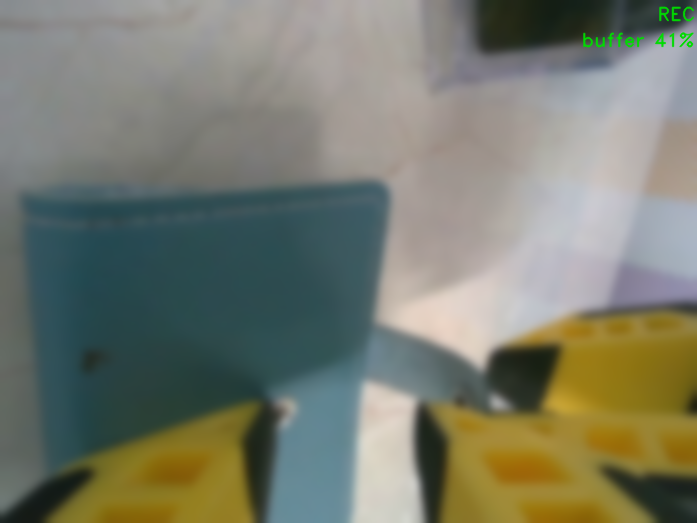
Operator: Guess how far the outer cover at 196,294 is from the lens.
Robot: 2.9 inches.
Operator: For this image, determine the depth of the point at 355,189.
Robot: The point at 355,189 sits about 3.7 inches away.
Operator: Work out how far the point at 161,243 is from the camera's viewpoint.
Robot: 2.6 inches.
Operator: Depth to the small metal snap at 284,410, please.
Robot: 3.8 inches, roughly.
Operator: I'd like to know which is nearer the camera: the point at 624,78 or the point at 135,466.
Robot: The point at 135,466 is nearer the lens.
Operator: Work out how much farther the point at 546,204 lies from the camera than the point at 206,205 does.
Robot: Just about 6.9 inches.
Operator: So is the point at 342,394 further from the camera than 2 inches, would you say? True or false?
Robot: True
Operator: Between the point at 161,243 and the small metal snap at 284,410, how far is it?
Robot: 2.0 inches
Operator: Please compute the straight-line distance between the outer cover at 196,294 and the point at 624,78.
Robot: Straight line: 13.1 inches.
